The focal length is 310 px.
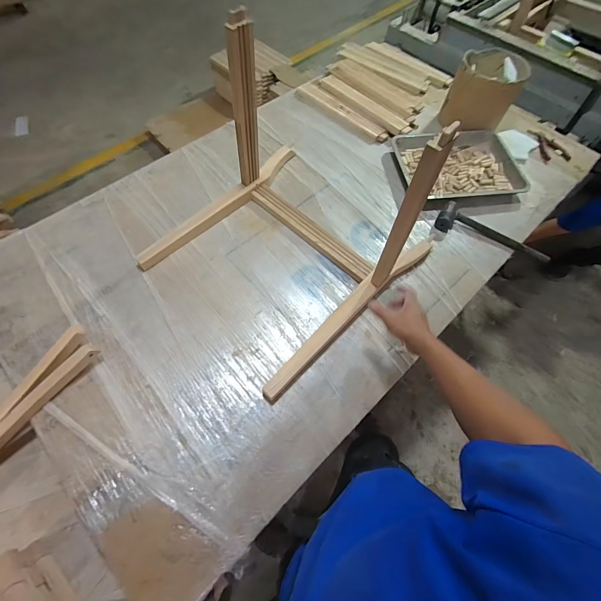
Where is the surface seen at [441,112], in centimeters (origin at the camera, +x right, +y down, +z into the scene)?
(51.4, -68.5, 112.1)

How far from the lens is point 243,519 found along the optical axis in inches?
23.35

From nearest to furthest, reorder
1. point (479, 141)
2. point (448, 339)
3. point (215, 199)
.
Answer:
point (215, 199) < point (479, 141) < point (448, 339)

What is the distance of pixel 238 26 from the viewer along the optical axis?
579mm

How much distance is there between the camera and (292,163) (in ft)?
3.334

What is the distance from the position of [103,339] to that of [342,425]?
0.591 metres

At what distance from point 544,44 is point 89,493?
218.8cm

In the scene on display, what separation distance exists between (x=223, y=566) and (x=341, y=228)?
0.825m

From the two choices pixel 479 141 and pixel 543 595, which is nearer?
pixel 543 595

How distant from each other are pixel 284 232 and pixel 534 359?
148.6cm

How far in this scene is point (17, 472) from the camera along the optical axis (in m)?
0.681

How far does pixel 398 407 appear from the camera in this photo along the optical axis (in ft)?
4.858

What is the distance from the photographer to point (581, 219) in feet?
4.421

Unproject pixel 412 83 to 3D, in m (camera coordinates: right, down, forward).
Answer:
(0.444, -0.863, 1.220)

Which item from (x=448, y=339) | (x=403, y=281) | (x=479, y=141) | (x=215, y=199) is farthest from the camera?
(x=448, y=339)

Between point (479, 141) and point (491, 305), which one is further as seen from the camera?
point (491, 305)

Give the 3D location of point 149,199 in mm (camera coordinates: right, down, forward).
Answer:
(-458, -307, 933)

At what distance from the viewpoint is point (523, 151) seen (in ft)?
3.506

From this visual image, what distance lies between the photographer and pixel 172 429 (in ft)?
2.141

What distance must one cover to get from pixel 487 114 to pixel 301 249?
83.0 centimetres

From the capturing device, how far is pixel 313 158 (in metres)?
1.032

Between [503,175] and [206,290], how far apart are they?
1006mm
